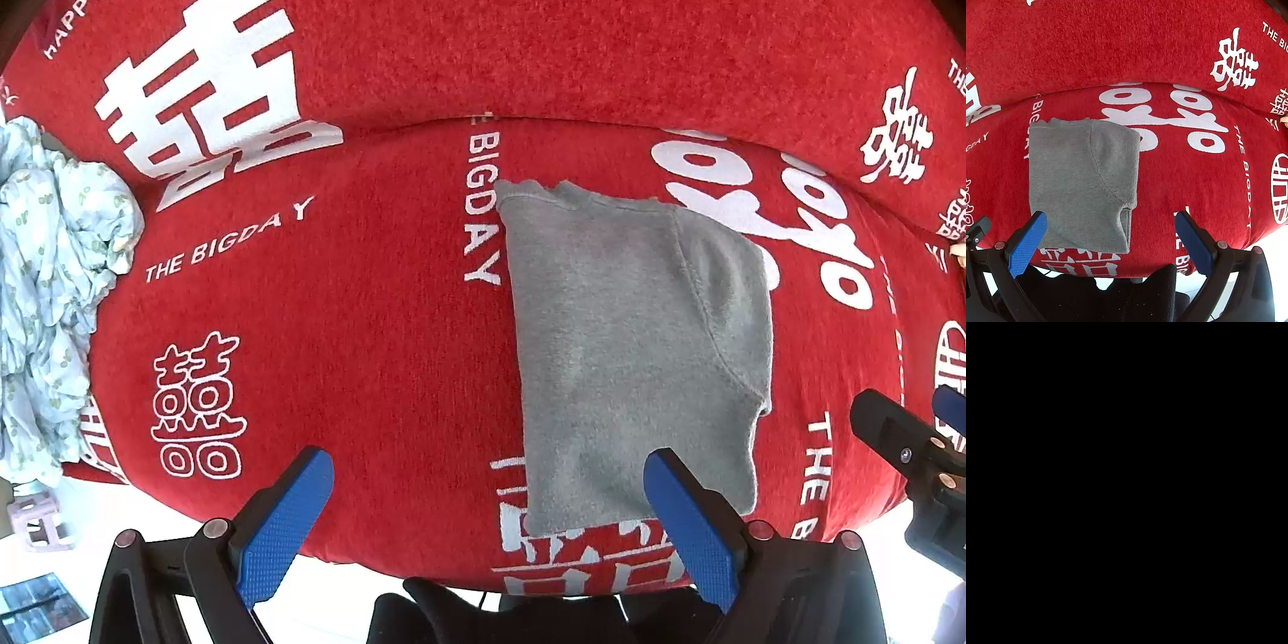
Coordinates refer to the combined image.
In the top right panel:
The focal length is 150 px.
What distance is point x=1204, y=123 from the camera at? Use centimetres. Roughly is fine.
37
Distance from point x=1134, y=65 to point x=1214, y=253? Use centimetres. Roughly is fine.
36
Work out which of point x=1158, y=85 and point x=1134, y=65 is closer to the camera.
point x=1134, y=65
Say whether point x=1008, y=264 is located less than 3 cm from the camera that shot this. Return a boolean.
false
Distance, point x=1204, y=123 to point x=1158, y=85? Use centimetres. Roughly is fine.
17
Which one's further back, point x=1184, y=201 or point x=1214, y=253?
point x=1184, y=201
